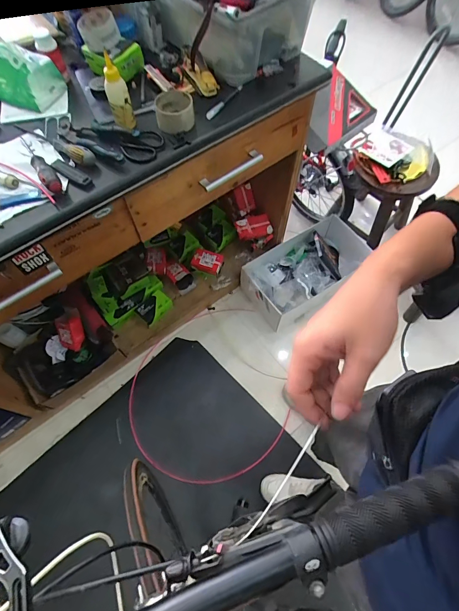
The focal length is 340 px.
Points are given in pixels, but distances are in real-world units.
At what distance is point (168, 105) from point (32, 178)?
315 millimetres

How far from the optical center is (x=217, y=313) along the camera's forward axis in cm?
150.0

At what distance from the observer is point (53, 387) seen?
48.44 inches

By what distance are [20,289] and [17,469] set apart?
3.082 feet

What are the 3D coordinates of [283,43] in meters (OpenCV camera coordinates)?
(0.125, -0.608, 0.796)

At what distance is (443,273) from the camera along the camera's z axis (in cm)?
31.4

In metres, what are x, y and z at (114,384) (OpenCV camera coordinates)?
(-0.458, 0.315, 1.369)

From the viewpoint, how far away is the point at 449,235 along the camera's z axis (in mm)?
287

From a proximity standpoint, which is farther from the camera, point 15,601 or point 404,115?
point 404,115

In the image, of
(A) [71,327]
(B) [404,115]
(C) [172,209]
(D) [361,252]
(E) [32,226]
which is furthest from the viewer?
(B) [404,115]

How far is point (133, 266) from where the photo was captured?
4.246ft

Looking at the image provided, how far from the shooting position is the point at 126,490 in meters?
0.69

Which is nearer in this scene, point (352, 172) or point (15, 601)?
point (15, 601)

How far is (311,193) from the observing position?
154.8cm

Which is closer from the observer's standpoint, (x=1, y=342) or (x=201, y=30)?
(x=201, y=30)

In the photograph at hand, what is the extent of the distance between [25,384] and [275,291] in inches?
37.84

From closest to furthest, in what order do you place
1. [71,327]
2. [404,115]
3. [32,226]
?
1. [32,226]
2. [71,327]
3. [404,115]

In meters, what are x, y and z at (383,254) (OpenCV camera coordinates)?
(0.133, -0.044, 0.295)

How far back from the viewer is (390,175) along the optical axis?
1.38m

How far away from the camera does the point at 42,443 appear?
1334mm

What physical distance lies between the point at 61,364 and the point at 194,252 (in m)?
0.65

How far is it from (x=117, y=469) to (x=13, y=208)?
0.98 meters

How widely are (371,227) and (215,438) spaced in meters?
1.27
